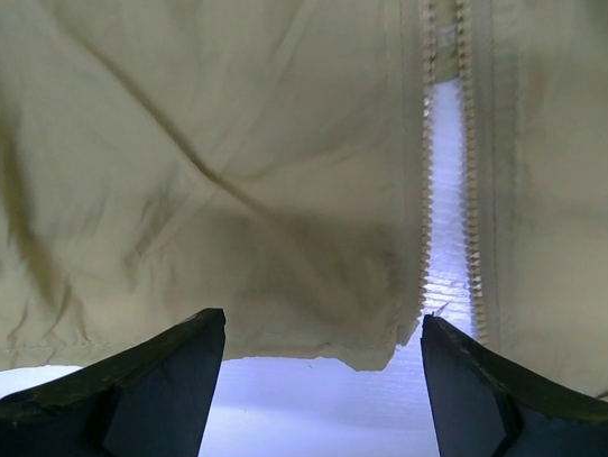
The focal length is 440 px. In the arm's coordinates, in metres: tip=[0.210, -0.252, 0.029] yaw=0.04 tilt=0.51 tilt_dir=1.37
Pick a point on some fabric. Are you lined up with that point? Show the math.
Fabric: pixel (186, 156)
Where the gripper would land: (315, 300)
Error right in the image ≈ -0.040 m
Error up in the image ≈ 0.054 m
Image right, in the arm's axes = (cos(yaw), sin(yaw)) = (cos(0.04), sin(0.04)) = (0.999, 0.040)
Image up, in the arm's axes = (-sin(yaw), cos(yaw)) = (-0.040, 0.999)
Move = error right · image right + error up · image up = -0.040 · (0.999, 0.040) + 0.054 · (-0.040, 0.999) = (-0.042, 0.052) m
Goal = tip + move = (0.210, -0.252) + (-0.042, 0.052) = (0.168, -0.200) m
Length of the move = √((-0.042)² + 0.052²) = 0.067 m
Lined up (within 0.02 m)? 0.067 ≥ 0.02, so no
